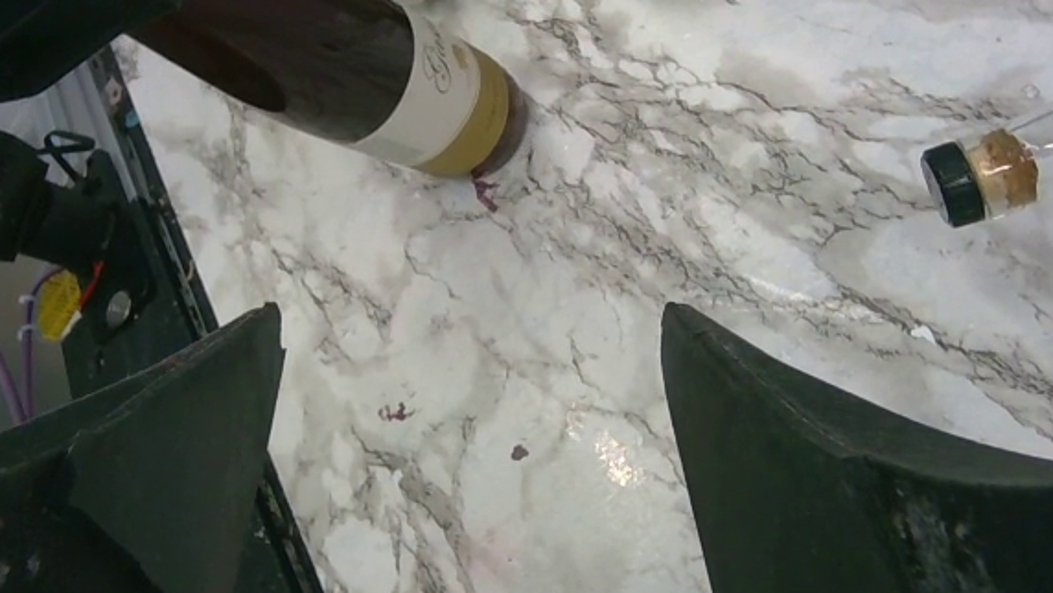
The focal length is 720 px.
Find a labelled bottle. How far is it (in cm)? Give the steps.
Location: (1020, 162)
Edges: (999, 128), (1028, 206)
Size in pixels = √((1028 - 999)² + (206 - 128)²) = 83 px
Actual size ≈ 2.7 cm
Depth = focal length · actual size / size in pixels = 720 · 2.7 / 83 = 23.4 cm
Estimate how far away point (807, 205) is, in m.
0.325
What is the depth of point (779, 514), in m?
0.085
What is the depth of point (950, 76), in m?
0.310
